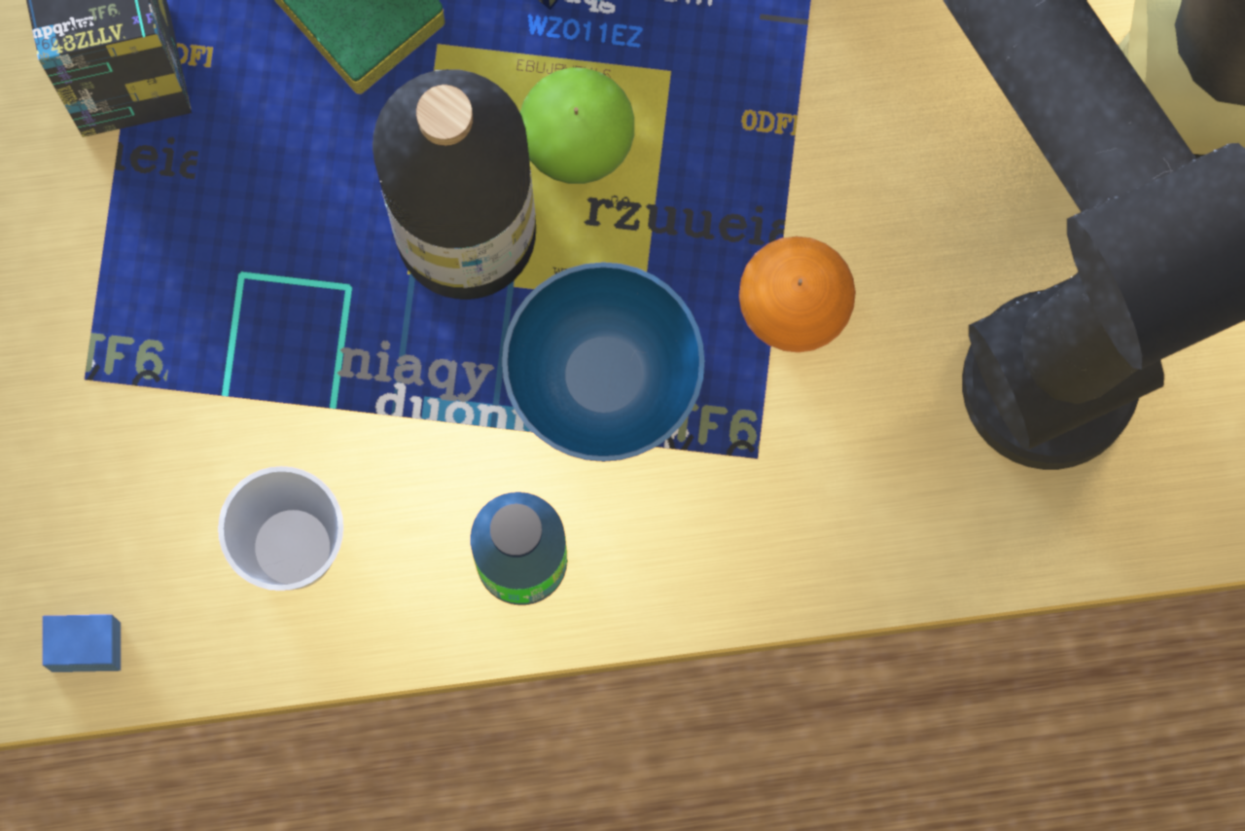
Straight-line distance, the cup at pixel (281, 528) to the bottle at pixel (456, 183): 1 foot.
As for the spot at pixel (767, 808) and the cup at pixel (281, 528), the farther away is the spot at pixel (767, 808).
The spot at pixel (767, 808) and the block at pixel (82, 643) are 3 feet apart.
